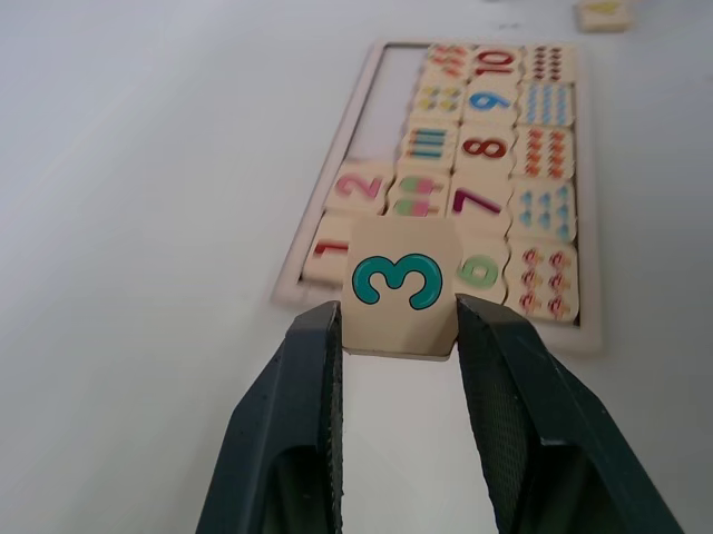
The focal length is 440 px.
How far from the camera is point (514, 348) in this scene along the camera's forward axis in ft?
0.233

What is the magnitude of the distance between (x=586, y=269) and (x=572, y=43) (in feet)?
0.555

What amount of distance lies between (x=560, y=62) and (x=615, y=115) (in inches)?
1.80

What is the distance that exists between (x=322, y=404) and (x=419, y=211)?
149 mm

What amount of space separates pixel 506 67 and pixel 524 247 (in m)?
0.130

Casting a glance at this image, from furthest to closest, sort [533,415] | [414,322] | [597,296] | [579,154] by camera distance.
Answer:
[579,154] → [597,296] → [414,322] → [533,415]

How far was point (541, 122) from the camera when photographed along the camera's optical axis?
8.90 inches

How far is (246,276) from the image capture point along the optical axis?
0.670 ft

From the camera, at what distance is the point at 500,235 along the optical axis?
7.50 inches

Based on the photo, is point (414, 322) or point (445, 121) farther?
point (445, 121)

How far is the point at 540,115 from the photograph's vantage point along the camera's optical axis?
0.229 m

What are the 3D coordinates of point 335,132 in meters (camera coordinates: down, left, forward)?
(-0.075, 0.014, 0.250)

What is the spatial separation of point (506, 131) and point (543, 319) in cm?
10.7

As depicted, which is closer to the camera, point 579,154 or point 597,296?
point 597,296

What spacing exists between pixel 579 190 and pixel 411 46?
154 millimetres

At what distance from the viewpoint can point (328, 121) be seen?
258mm

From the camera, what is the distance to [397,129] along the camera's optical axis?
23.9 centimetres

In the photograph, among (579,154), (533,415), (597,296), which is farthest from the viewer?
(579,154)

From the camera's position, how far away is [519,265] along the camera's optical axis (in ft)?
0.595

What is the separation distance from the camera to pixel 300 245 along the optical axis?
20.3 centimetres

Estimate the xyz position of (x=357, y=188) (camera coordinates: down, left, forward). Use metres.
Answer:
(-0.037, 0.001, 0.215)

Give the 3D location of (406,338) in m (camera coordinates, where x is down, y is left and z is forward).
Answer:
(0.017, -0.010, 0.098)

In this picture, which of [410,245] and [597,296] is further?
[597,296]
